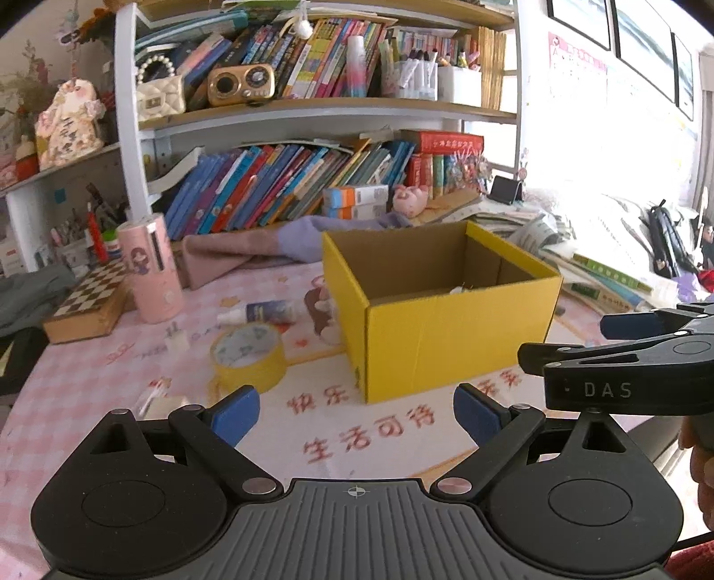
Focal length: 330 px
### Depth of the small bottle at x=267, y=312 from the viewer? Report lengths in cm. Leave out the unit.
45.0

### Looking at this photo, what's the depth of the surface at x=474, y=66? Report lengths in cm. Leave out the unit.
60.5

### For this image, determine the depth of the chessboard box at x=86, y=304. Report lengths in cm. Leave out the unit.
43.6

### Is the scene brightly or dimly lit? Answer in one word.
Brightly

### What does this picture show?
A cluttered desk with an open cardboard box, a roll of tape and shelves of books behind, seen past black gripper parts with blue pads.

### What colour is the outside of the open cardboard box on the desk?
Yellow

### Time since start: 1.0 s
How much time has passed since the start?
1.0 s

